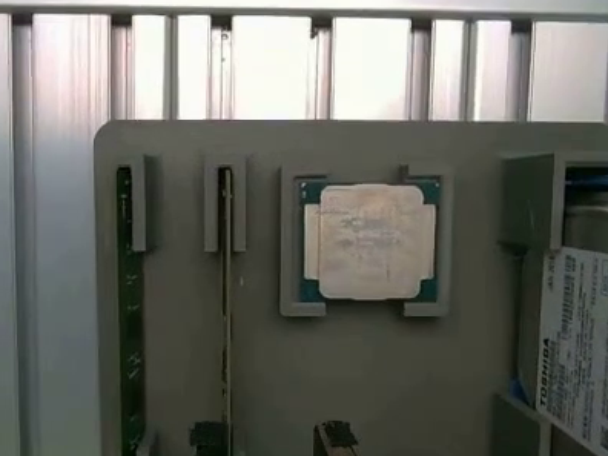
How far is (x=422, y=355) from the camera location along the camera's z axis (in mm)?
246

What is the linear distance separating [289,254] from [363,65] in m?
0.081

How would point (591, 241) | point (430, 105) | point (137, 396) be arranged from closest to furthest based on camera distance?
point (591, 241) < point (137, 396) < point (430, 105)

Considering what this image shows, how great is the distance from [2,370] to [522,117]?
0.235 m

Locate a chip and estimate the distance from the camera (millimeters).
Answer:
(370, 241), 228 millimeters

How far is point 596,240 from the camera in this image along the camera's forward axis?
0.193m

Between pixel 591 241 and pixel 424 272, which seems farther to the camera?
pixel 424 272

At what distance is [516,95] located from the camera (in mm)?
253

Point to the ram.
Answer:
(226, 326)

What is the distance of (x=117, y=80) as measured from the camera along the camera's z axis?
238 mm

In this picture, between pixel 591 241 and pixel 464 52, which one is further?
pixel 464 52

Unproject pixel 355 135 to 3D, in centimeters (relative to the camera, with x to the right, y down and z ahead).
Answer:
(1.9, -3.6, 24.0)

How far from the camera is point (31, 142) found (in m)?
0.234

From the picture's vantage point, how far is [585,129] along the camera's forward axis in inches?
9.88

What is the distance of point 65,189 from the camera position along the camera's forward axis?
0.234 metres

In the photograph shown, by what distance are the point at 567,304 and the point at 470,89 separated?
0.094 metres

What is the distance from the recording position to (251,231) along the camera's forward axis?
0.236 m

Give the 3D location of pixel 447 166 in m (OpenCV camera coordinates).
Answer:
(0.052, -0.022, 0.232)

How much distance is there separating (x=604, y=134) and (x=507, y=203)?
49mm
